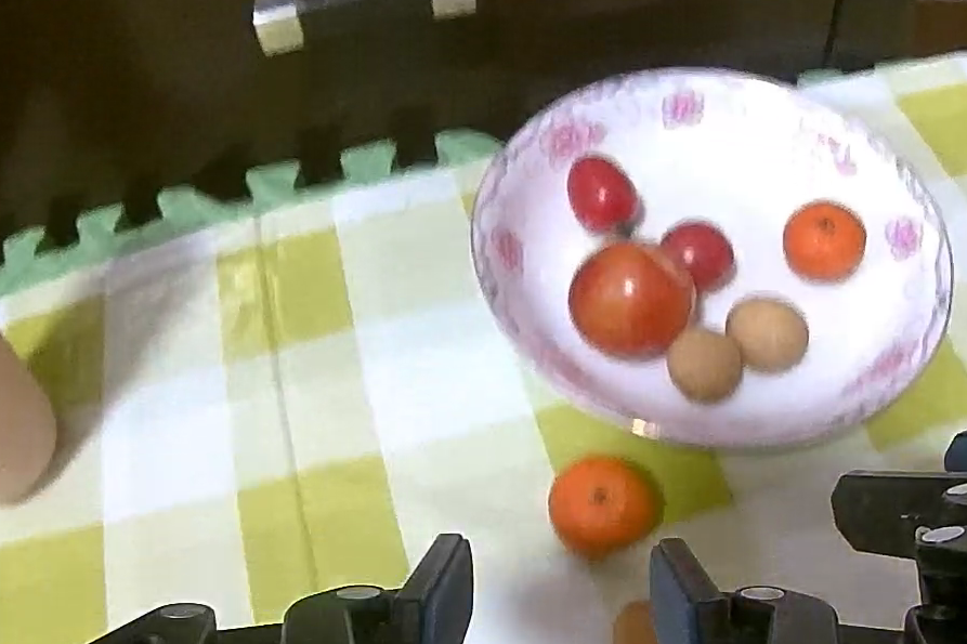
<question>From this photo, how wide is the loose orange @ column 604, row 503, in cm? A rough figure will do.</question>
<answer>Around 4 centimetres, I'd say.</answer>
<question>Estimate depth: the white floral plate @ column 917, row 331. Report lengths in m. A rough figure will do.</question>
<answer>Roughly 0.28 metres.</answer>
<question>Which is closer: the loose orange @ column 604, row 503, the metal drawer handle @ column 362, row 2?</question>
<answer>The loose orange is nearer.</answer>
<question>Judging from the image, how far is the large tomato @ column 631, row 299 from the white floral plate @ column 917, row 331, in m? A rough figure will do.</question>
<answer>It comes to 0.11 metres.</answer>
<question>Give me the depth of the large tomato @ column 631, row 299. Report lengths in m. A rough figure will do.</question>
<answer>Approximately 0.27 metres.</answer>
